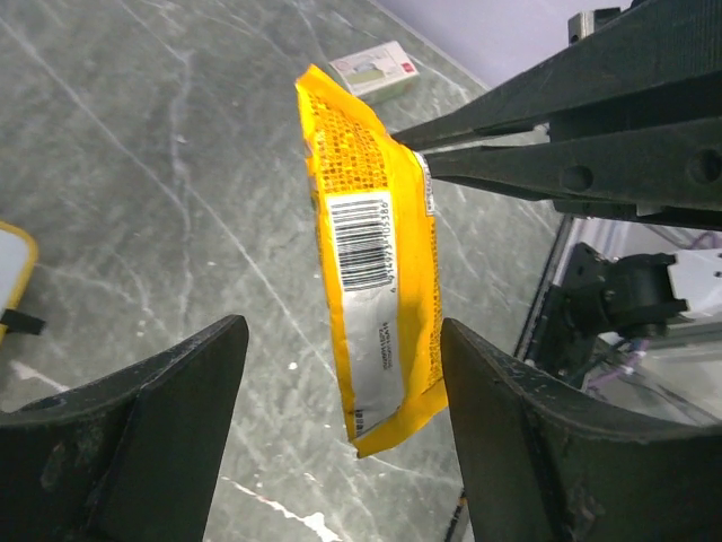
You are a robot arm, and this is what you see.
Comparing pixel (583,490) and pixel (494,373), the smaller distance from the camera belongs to pixel (583,490).
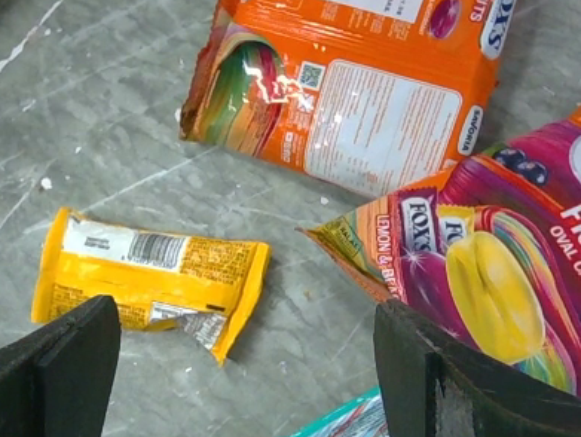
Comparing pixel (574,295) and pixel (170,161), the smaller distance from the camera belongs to pixel (574,295).
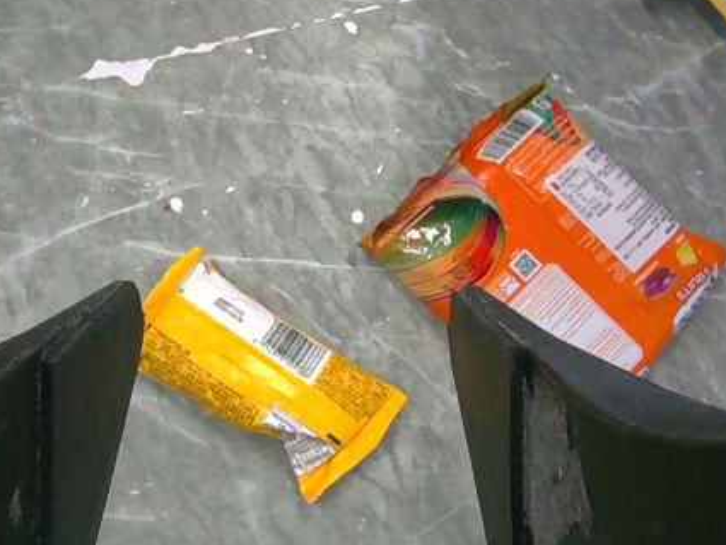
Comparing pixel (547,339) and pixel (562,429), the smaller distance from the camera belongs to pixel (562,429).
